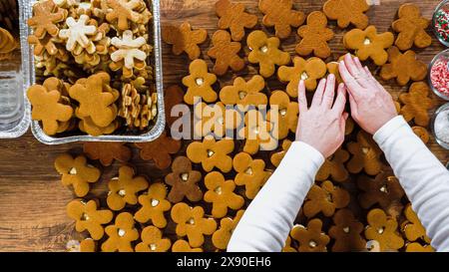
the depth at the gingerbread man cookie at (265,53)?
120.0 cm.
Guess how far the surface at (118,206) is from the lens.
122.8 cm.
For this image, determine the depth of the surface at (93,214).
122.7 cm.
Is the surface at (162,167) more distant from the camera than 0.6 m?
Yes.
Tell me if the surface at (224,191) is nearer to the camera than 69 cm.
No.
